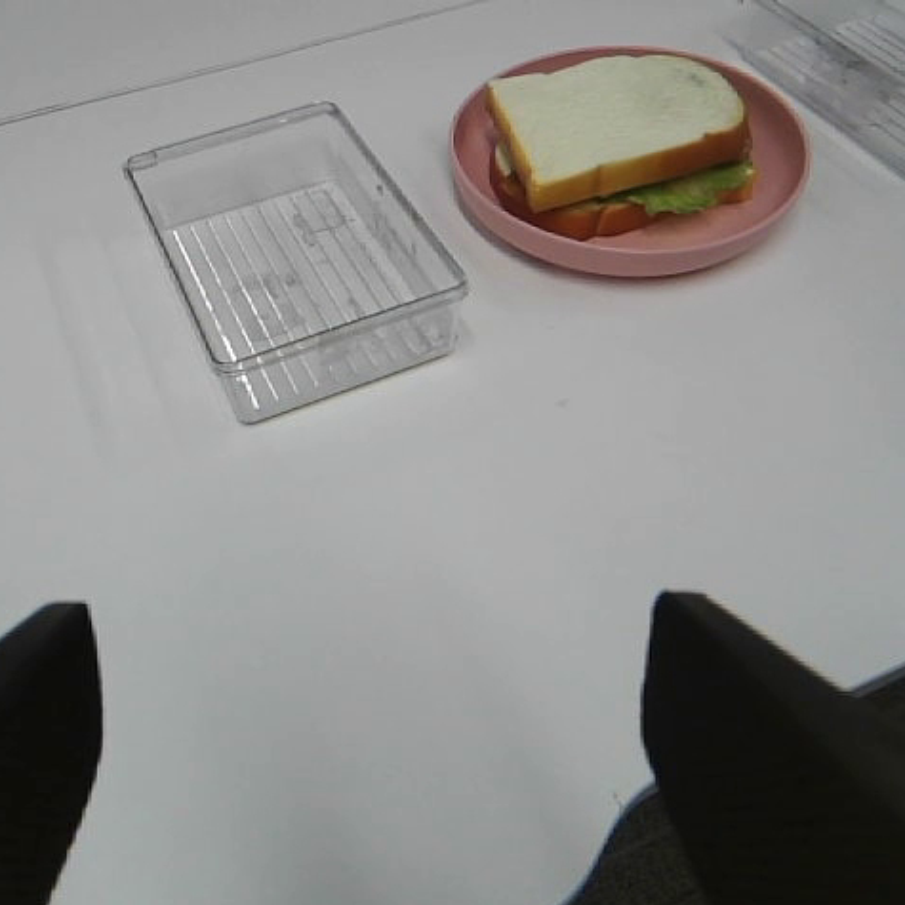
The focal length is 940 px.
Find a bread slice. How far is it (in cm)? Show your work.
Pixel: (606, 124)
Edges: (510, 147), (735, 92)
Size in pixels = sqrt((735 - 510)^2 + (147 - 92)^2) = 232 px
Actual size: about 13.3 cm
Distance from the camera = focal length * actual size / size in pixels = 940 * 13.3 / 232 = 53.9 cm
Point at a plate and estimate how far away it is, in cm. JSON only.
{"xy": [673, 246], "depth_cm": 53.2}
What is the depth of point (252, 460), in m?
0.457
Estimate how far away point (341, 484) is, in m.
0.444
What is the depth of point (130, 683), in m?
0.384
